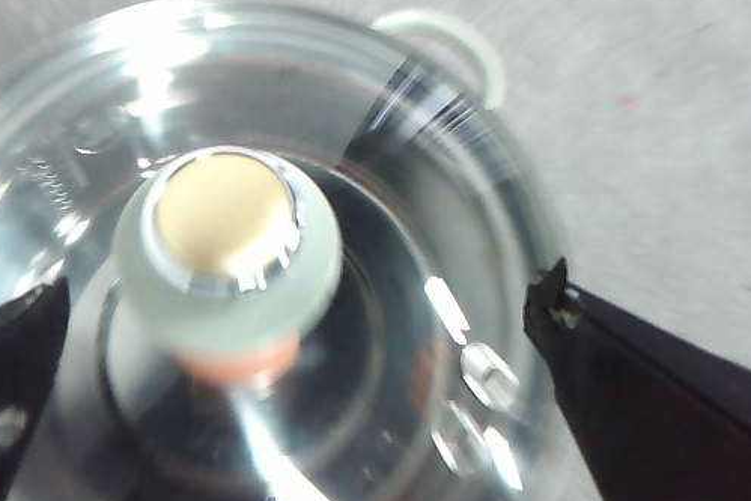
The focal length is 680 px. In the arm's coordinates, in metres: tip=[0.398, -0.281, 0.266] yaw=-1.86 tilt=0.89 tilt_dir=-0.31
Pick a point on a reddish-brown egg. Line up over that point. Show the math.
Reddish-brown egg: pixel (237, 363)
Where the gripper would land: (292, 463)
Gap right in the image ≈ -0.018 m
Gap up in the image ≈ 0.008 m
Image right, in the arm's axes = (cos(yaw), sin(yaw)) = (cos(-1.86), sin(-1.86)) = (-0.285, -0.958)
Image up, in the arm's axes = (-sin(yaw), cos(yaw)) = (0.958, -0.285)
Move = gap right × image right + gap up × image up = -0.018 × (-0.285, -0.958) + 0.008 × (0.958, -0.285) = (0.013, 0.015) m
New position = tip + move = (0.398, -0.281) + (0.013, 0.015) = (0.411, -0.266) m
Distance to move = √(0.013² + 0.015²) = 0.01985 m
Already lined up (within 0.02 m)? 0.01985 < 0.02, so yes
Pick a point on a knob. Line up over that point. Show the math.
Knob: pixel (228, 238)
Where the gripper would land: (292, 463)
Gap right in the image ≈ -0.019 m
Gap up in the image ≈ 0.034 m
Image right, in the arm's axes = (cos(yaw), sin(yaw)) = (cos(-1.86), sin(-1.86)) = (-0.285, -0.958)
Image up, in the arm's axes = (-sin(yaw), cos(yaw)) = (0.958, -0.285)
Move = gap right × image right + gap up × image up = -0.019 × (-0.285, -0.958) + 0.034 × (0.958, -0.285) = (0.038, 0.009) m
New position = tip + move = (0.398, -0.281) + (0.038, 0.009) = (0.436, -0.272) m
Distance to move = √(0.038² + 0.009²) = 0.039 m
Already lined up (within 0.02 m)? 0.039 ≥ 0.02, so no
